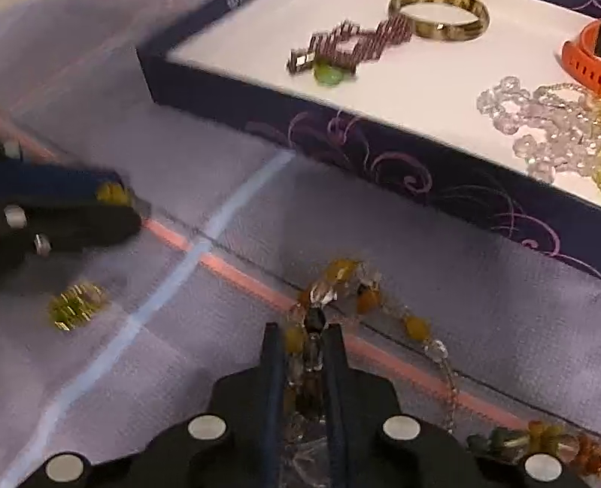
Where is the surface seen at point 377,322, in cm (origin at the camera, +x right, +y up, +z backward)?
(2.4, -2.4, -13.9)

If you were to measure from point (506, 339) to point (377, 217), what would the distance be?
63 millimetres

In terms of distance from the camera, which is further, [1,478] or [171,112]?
[171,112]

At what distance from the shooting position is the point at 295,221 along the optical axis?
6.55 inches

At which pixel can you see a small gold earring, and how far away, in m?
(75, 304), 0.150 m

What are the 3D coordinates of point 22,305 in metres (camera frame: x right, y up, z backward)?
(-0.107, -0.025, -0.154)

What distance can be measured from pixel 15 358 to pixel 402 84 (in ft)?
0.67

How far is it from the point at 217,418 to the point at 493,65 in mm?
219

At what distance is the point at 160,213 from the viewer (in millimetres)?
175

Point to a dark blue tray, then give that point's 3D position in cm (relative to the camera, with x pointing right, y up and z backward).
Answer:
[446, 182], at (4.9, 2.1, -15.0)

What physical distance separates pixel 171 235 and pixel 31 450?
9.3 cm

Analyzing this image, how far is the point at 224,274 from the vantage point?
6.14 inches

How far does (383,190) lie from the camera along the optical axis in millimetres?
171

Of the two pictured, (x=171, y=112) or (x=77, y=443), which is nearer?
(x=77, y=443)

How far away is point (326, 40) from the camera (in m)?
0.23

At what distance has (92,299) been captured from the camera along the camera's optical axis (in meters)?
0.15

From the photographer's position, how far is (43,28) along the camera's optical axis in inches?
12.34

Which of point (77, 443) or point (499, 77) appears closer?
point (77, 443)

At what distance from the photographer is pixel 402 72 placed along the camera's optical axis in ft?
0.71
